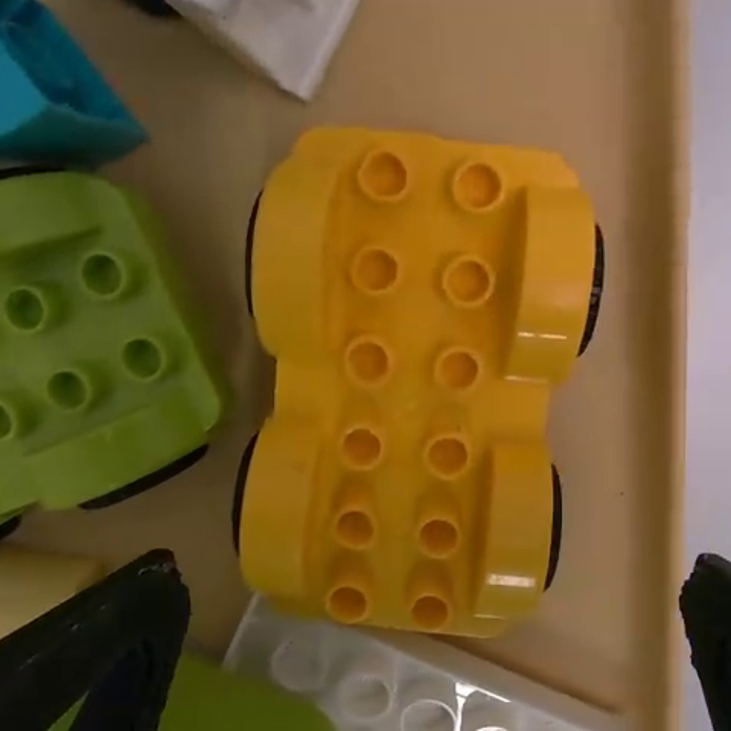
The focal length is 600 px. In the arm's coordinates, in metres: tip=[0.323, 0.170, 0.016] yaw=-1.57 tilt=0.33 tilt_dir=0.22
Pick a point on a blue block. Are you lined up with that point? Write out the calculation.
Blue block: pixel (17, 92)
Spot straight below the gripper: (438, 539)
Offset right in the picture: about -0.065 m
Offset up in the picture: about 0.078 m
Picture right, in the arm's axes = (cos(yaw), sin(yaw)) = (cos(-1.57), sin(-1.57)) = (0.001, -1.000)
Picture up, in the arm's axes = (-sin(yaw), cos(yaw)) = (1.000, 0.001)
Move = offset right * picture right + offset up * picture up = -0.065 * (0.001, -1.000) + 0.078 * (1.000, 0.001) = (0.078, 0.065) m
New position = tip + move = (0.323, 0.170) + (0.078, 0.065) = (0.401, 0.235) m
Distance to move = sqrt(0.078^2 + 0.065^2) = 0.102 m
Lined up (within 0.02 m)? 0.102 >= 0.02, so no
